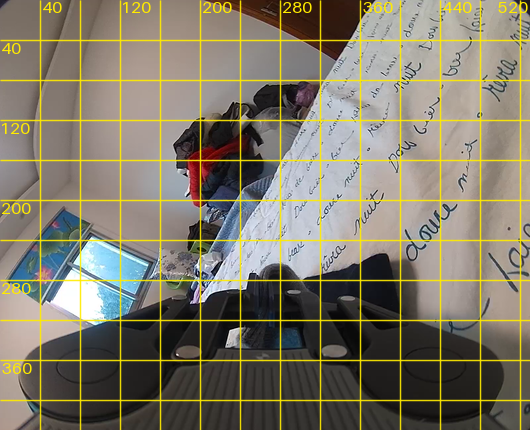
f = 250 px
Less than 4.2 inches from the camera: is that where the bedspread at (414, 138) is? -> Nope
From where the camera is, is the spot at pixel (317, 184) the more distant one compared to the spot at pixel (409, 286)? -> Yep
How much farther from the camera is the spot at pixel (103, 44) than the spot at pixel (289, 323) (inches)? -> 61.4 inches
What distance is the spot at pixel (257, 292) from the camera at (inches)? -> 4.3 inches
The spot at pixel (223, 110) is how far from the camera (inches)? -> 84.1 inches
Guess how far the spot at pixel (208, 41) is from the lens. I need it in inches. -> 68.3 inches
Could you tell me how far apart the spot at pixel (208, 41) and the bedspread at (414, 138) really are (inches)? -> 89.4 inches
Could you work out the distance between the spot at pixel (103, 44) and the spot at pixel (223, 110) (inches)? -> 62.0 inches
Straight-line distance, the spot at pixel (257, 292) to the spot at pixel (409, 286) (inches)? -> 3.8 inches
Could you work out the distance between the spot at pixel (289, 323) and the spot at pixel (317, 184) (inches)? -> 10.4 inches
